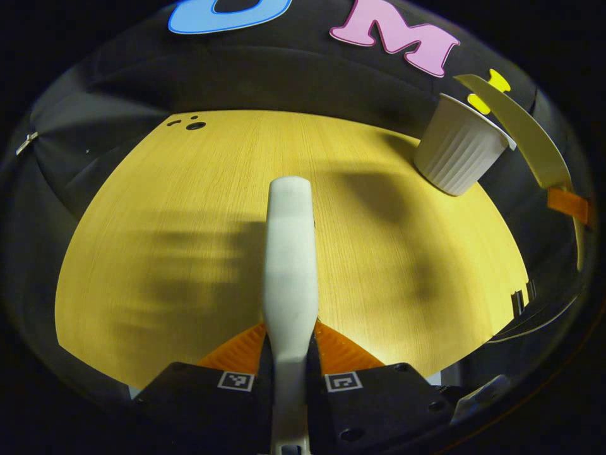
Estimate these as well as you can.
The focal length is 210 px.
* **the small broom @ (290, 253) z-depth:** 12.2 centimetres
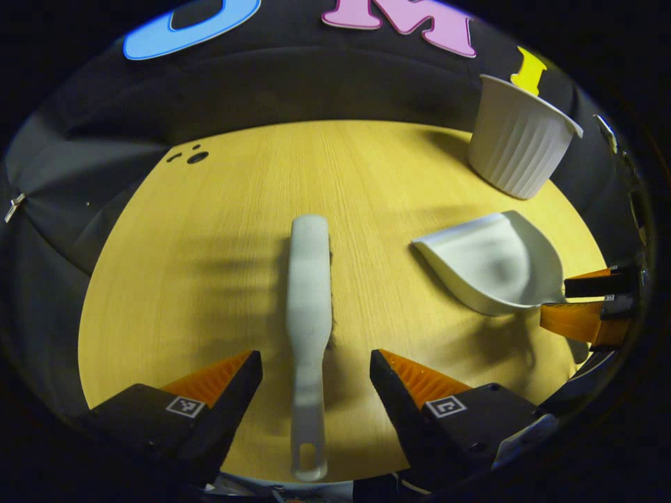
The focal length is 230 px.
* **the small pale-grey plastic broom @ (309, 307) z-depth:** 15.7 centimetres
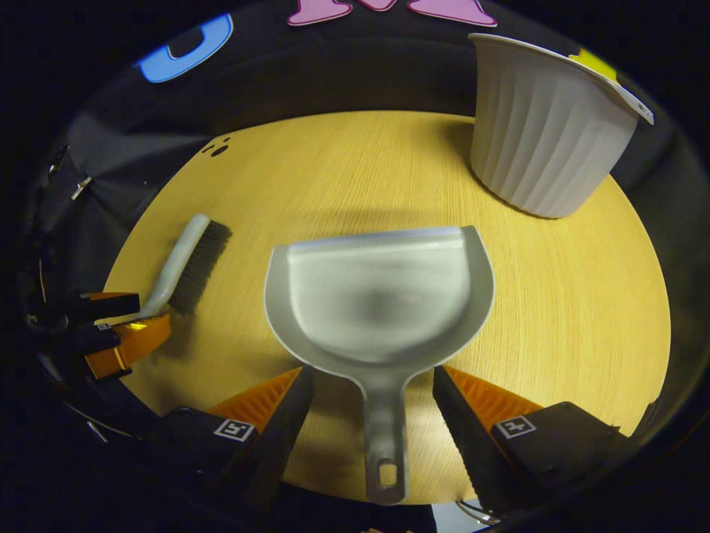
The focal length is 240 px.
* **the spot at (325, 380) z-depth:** 17.5 centimetres
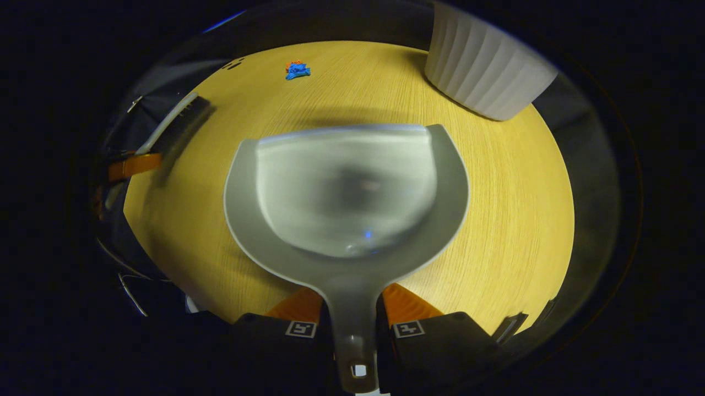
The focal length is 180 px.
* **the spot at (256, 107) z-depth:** 19.0 centimetres
